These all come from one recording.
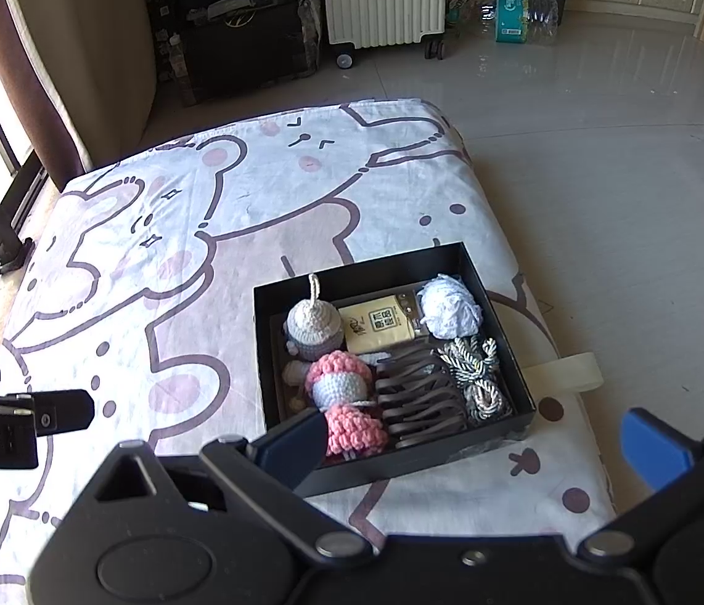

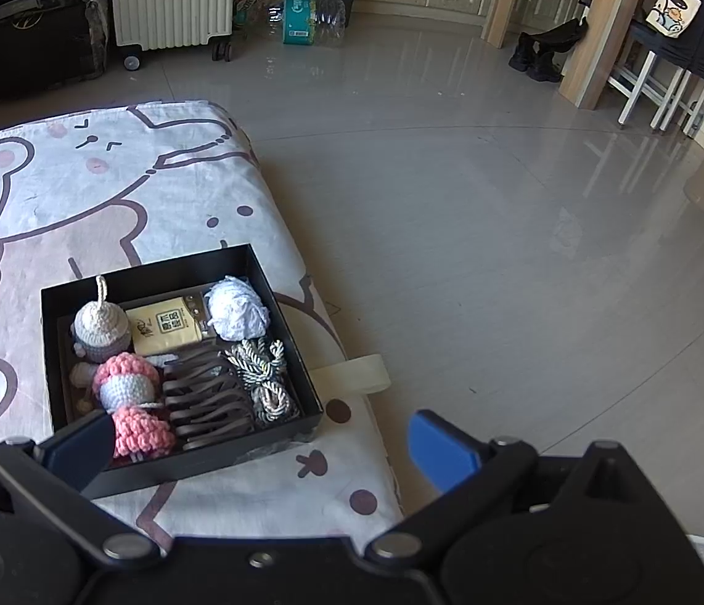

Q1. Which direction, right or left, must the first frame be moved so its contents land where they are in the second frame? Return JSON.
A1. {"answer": "left"}

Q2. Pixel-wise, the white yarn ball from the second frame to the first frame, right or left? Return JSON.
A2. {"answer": "right"}

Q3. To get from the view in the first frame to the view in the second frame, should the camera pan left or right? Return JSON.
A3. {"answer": "right"}

